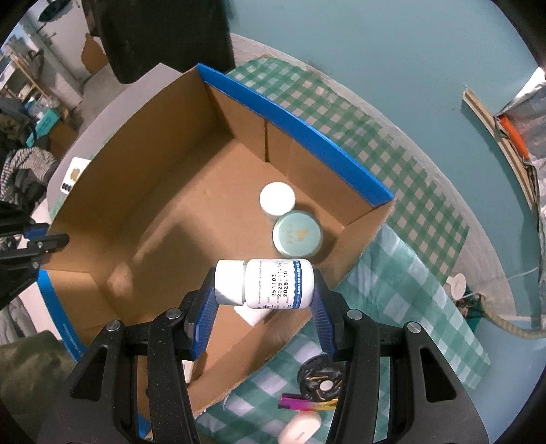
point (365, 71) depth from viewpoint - 500 millimetres
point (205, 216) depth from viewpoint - 242 millimetres
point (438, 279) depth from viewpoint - 505 millimetres
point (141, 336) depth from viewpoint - 65 millimetres
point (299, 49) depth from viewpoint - 612 millimetres
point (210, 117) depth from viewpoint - 244 millimetres
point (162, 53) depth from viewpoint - 617 millimetres
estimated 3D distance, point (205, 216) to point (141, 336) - 186 millimetres
